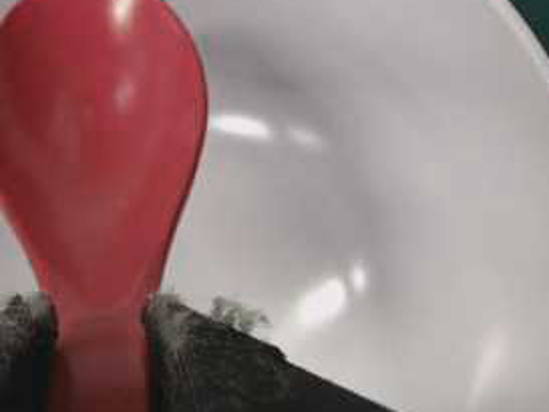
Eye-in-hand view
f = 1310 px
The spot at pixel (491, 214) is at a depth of 0.239m.
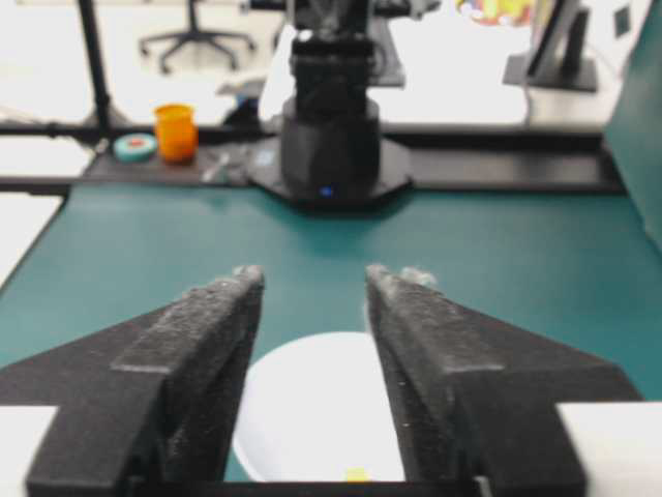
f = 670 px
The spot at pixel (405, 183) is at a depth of 0.829m.
